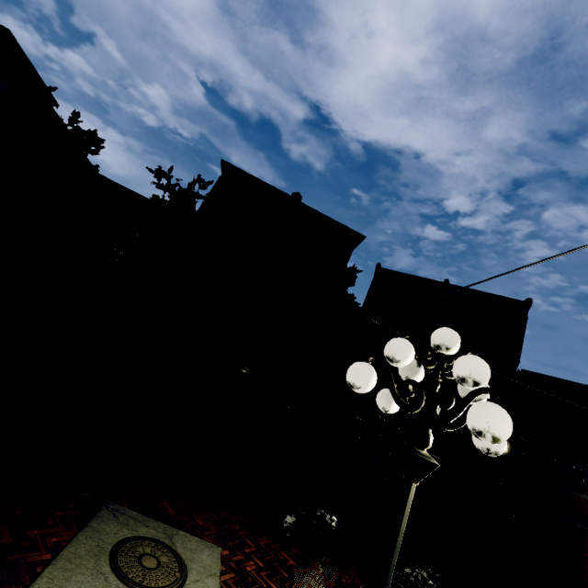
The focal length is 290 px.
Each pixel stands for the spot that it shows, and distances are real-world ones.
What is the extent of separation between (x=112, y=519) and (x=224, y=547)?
194 centimetres

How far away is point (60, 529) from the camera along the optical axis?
3842 mm

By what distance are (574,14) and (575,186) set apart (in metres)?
39.7

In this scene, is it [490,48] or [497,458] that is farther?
[490,48]

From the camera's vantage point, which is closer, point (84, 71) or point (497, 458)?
point (497, 458)

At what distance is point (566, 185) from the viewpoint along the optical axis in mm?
75750

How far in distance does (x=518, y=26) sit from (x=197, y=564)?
115 meters

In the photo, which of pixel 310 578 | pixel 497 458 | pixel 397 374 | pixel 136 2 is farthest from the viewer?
pixel 136 2

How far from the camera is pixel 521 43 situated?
2940 inches

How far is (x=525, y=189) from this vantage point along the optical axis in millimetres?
79562

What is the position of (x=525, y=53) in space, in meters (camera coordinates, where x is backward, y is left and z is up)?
(-74.88, -58.85, 61.19)

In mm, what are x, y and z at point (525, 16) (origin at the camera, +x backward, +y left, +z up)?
(-72938, -57324, 68949)

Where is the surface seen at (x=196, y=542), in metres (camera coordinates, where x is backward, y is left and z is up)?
(-4.83, 1.61, -4.08)

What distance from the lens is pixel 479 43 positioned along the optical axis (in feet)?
254

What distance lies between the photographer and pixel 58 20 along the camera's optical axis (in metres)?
74.6

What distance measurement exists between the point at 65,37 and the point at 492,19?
110 m

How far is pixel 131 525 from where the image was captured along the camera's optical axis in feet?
14.9

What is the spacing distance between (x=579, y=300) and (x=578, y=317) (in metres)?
4.18

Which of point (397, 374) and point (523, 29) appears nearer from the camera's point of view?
point (397, 374)

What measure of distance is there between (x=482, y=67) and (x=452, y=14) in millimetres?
15655

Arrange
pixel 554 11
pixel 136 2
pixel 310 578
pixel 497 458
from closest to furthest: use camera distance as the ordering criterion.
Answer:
1. pixel 310 578
2. pixel 497 458
3. pixel 554 11
4. pixel 136 2

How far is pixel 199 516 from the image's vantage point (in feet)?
18.6

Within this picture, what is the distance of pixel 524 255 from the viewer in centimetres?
7975
